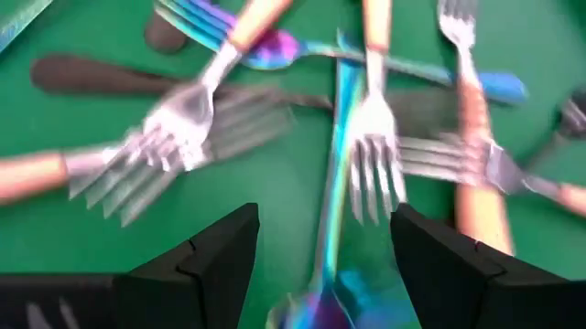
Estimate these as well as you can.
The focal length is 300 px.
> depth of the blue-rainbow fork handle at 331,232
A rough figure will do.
roughly 14 cm
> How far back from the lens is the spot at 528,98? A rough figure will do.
roughly 20 cm
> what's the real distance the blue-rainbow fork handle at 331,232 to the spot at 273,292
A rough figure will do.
roughly 4 cm
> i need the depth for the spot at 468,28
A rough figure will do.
roughly 20 cm
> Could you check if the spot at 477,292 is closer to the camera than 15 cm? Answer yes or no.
yes
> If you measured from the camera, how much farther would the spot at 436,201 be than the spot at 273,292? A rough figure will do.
roughly 3 cm
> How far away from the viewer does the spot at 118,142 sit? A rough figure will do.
roughly 14 cm
